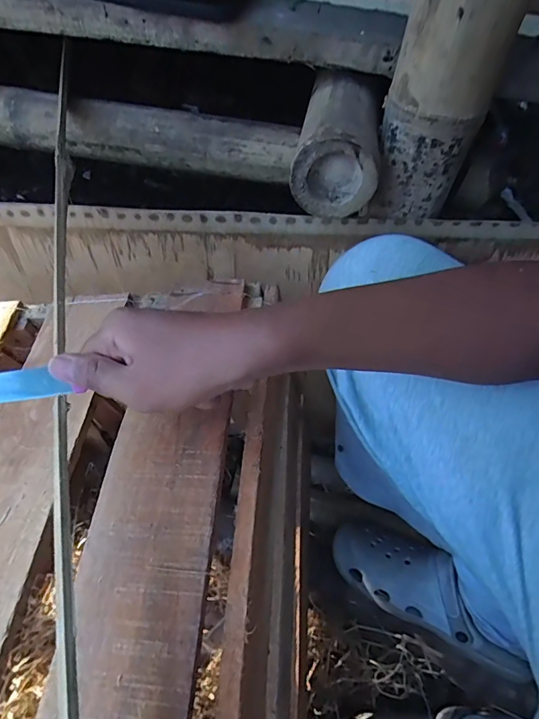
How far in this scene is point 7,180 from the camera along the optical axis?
109.4cm

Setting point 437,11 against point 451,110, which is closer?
point 437,11

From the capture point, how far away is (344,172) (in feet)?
1.296

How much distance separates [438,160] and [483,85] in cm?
6.4

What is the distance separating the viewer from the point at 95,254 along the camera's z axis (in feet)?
1.727

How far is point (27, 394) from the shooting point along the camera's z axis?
28.0 centimetres

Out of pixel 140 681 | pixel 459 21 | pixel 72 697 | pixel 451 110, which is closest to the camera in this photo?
pixel 72 697

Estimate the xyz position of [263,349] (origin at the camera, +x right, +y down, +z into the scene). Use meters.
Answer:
(-0.004, -0.006, 0.261)

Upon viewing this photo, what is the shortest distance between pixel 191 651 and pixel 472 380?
0.264 meters

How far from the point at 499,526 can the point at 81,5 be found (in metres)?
0.607

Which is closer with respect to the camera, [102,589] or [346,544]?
[102,589]

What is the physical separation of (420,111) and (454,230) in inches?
5.08

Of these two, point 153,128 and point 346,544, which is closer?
point 153,128

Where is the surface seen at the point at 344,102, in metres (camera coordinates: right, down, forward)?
(0.069, -0.234, 0.403)

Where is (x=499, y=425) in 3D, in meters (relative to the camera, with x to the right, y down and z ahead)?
(0.191, 0.055, 0.368)

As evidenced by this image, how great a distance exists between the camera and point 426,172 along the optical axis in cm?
41.1

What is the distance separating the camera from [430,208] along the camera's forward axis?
44.7 centimetres

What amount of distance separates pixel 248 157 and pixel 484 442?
1.292 feet

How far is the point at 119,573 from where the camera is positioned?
0.284 m

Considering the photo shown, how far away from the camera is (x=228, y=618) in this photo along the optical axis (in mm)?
277

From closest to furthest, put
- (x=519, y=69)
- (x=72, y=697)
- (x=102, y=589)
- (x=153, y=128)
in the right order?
(x=72, y=697) < (x=102, y=589) < (x=519, y=69) < (x=153, y=128)

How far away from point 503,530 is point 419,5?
1.362 ft

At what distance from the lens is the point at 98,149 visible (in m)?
0.537
